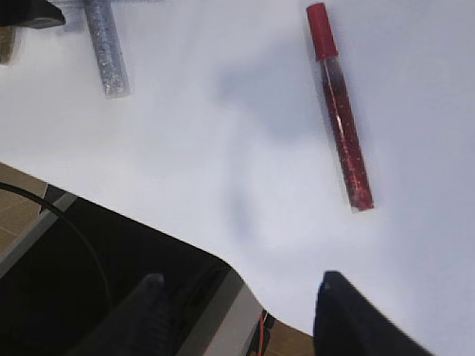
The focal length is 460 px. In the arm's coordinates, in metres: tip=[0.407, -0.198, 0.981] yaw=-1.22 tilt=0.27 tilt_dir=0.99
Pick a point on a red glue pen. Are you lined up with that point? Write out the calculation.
Red glue pen: pixel (341, 112)
Going straight down, the gripper lands at: (279, 166)
Offset right in the picture ≈ 0.037 m
Offset up in the picture ≈ 0.035 m
Picture right, in the arm's axes = (cos(yaw), sin(yaw)) = (cos(-1.22), sin(-1.22)) = (0.344, -0.939)
Picture up, in the arm's axes = (-sin(yaw), cos(yaw)) = (0.939, 0.344)
Move = offset right × picture right + offset up × picture up = 0.037 × (0.344, -0.939) + 0.035 × (0.939, 0.344) = (0.046, -0.023) m
Target = tip + move = (0.407, -0.198) + (0.046, -0.023) = (0.453, -0.221) m
Length of the move = √(0.046² + (-0.023)²) = 0.051 m
Lined up (within 0.02 m)? 0.051 ≥ 0.02, so no
